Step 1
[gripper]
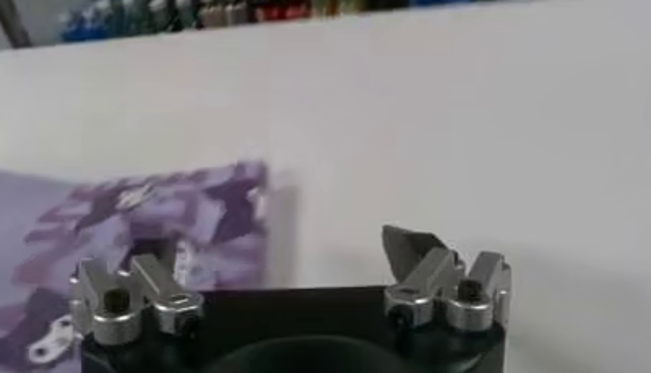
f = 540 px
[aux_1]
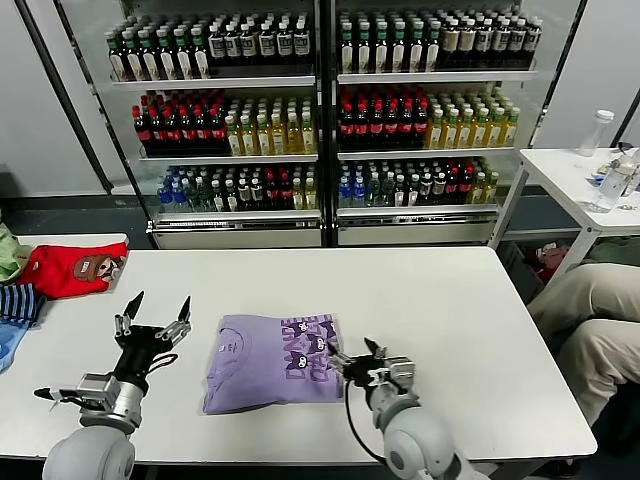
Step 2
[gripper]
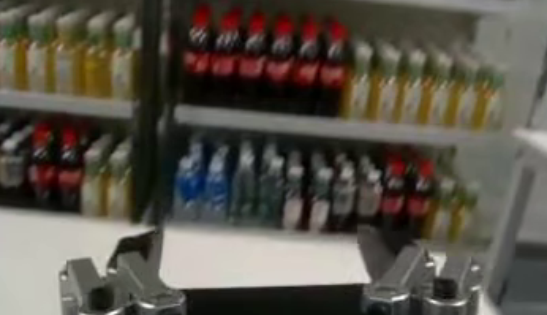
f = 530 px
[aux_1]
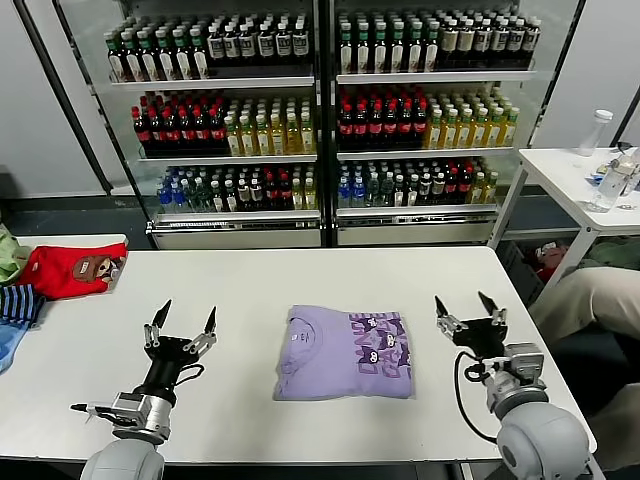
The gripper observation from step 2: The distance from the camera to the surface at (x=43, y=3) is 1532 millimeters.
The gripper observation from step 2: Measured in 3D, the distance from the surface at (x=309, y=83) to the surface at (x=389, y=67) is 213 millimeters.
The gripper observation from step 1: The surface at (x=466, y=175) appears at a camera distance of 312 millimeters.
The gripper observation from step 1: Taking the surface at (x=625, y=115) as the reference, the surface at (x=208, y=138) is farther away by 51 millimeters.
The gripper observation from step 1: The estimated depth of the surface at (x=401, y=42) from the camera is 459 millimeters.
